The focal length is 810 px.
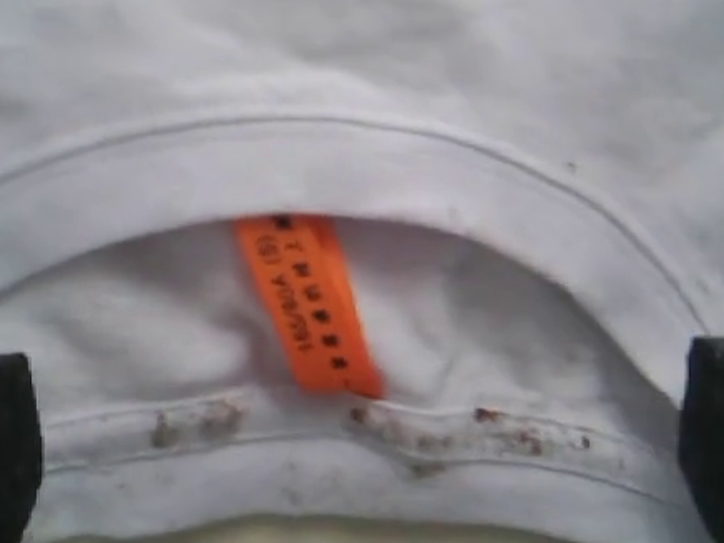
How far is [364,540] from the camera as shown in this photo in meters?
0.17

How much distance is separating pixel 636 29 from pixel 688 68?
1.4 cm

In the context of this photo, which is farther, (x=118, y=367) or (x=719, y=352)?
(x=118, y=367)

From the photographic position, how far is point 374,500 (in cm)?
17.0

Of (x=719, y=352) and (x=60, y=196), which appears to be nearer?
(x=719, y=352)

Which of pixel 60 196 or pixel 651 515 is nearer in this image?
pixel 60 196

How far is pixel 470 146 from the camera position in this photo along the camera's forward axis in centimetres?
15.6

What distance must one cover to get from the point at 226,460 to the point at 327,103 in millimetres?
72

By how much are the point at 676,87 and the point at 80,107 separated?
11.6 centimetres

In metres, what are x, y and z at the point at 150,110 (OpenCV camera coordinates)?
(-0.037, -0.028, 0.142)

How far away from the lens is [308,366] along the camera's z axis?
0.16 m

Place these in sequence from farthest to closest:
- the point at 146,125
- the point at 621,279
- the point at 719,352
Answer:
1. the point at 621,279
2. the point at 146,125
3. the point at 719,352

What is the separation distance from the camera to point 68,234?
0.481 feet

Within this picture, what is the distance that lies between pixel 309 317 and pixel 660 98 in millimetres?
83

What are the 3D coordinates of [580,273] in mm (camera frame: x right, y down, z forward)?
(44, 0, 165)

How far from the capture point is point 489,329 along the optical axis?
0.17m

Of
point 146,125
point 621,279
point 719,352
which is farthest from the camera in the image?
point 621,279

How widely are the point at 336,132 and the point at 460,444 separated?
0.07 metres

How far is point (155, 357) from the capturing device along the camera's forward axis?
0.511ft

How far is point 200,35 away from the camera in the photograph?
0.467 feet

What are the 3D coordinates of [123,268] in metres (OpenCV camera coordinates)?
(-0.044, -0.001, 0.151)

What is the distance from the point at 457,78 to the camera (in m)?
0.15

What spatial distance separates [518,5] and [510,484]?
0.10m
